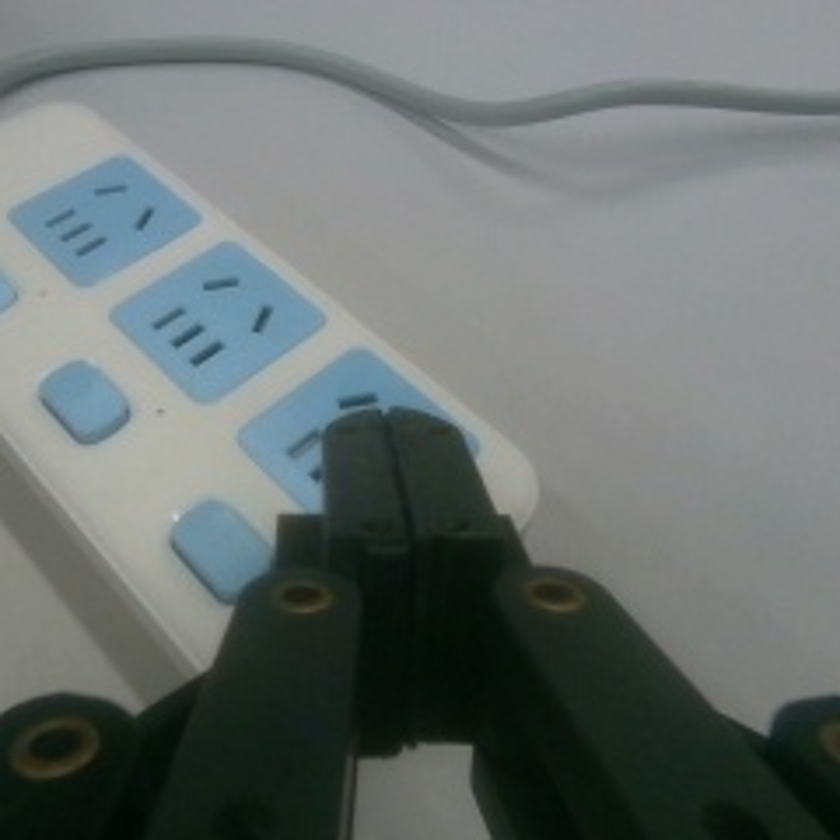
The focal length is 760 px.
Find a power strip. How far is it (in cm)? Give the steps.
Location: (155, 351)
Opposite edges: (38, 484), (292, 269)
Apparent size = √((292 - 38)² + (484 - 269)²) = 333 px
Physical size ≈ 7.0 cm
Depth = focal length · physical size / apparent size = 760 · 7.0 / 333 = 16.0 cm
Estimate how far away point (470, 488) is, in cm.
9.1
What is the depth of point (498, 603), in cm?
7.1
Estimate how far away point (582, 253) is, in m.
0.215
